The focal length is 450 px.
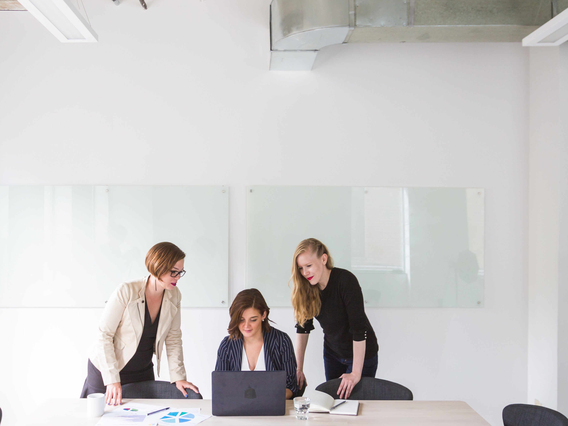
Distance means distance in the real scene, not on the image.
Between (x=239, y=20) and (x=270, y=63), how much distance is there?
461mm

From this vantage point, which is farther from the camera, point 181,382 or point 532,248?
point 532,248

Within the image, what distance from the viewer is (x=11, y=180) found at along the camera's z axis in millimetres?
3487

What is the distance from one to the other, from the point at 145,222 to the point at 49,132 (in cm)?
105

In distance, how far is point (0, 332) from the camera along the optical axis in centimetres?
347

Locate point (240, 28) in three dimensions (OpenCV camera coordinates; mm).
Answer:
(-348, -1462, 3563)

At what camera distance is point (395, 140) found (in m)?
3.66

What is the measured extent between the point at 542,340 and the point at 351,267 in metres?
1.53

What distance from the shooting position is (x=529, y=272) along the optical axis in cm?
369

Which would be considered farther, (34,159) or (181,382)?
(34,159)

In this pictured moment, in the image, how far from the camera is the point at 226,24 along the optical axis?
140 inches

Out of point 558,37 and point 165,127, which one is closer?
point 558,37

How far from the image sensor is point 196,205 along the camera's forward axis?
11.6 ft

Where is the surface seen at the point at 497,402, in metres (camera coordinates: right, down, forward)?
(1.69, 1.50, 3.66)

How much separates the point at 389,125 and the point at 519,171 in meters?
1.12

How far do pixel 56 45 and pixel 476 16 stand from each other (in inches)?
123

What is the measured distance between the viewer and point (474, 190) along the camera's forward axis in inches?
145

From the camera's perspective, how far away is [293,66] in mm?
3527

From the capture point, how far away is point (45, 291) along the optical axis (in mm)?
3476

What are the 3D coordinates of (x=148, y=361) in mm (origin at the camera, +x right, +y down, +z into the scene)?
(-821, 900, 2696)

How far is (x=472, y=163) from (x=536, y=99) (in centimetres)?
67
